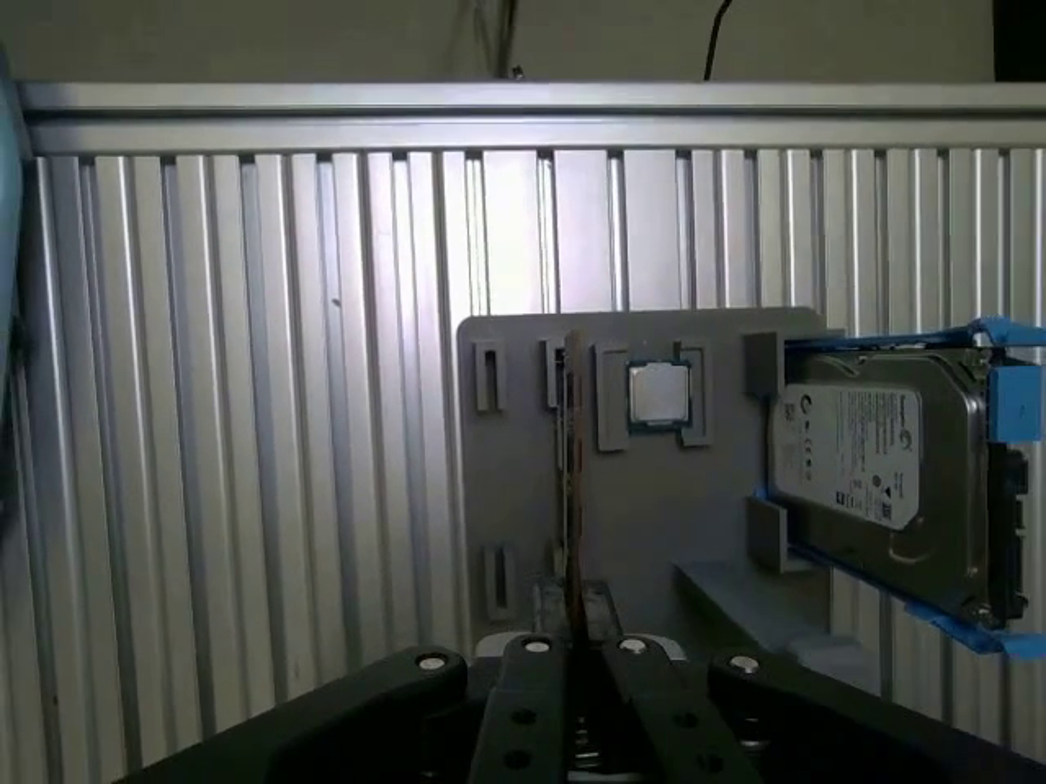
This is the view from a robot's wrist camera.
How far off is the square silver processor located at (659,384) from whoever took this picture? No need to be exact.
Roughly 0.34 m.
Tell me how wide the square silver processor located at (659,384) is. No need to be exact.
Roughly 0.03 m.
